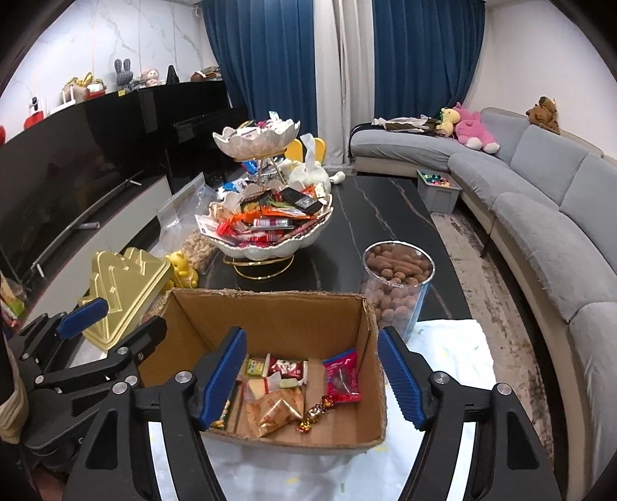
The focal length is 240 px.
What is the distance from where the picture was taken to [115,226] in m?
0.99

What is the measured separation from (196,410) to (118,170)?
72.64 inches

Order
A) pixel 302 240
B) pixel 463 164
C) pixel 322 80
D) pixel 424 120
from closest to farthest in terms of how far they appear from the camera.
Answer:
pixel 302 240, pixel 463 164, pixel 424 120, pixel 322 80

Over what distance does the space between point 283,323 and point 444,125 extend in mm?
2365

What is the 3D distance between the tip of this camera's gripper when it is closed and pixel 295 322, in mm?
143

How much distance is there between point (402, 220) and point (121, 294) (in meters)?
0.68

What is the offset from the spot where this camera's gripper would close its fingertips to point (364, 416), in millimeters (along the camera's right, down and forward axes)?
(55, 124, 84)

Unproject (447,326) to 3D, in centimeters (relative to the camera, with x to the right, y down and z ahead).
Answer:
(23.5, 10.6, 35.5)

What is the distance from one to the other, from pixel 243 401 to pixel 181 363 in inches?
3.94

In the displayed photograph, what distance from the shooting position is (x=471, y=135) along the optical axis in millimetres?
1484

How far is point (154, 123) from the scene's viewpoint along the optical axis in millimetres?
1242

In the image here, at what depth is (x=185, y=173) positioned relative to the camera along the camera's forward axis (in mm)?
1559

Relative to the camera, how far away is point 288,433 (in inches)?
9.81

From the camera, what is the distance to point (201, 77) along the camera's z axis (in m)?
1.63

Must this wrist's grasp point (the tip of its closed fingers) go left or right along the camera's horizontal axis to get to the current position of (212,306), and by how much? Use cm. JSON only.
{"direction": "left", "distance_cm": 11.9}

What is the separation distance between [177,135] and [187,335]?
1.51 metres

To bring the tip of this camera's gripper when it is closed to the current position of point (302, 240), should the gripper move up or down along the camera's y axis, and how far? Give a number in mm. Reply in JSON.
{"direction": "up", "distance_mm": 80}

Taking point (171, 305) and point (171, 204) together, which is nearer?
point (171, 305)

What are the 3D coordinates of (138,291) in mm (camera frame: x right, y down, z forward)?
(-283, 43, 311)

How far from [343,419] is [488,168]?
1.54 meters

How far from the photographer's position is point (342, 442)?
0.24 meters

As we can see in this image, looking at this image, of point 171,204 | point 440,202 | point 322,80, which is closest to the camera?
point 171,204

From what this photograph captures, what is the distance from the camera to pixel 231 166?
1.90m

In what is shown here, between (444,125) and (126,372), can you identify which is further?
(444,125)

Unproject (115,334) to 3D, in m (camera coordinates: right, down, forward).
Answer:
(-0.292, 0.103, 0.252)

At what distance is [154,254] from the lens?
51.49 inches

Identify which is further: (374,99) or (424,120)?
(374,99)
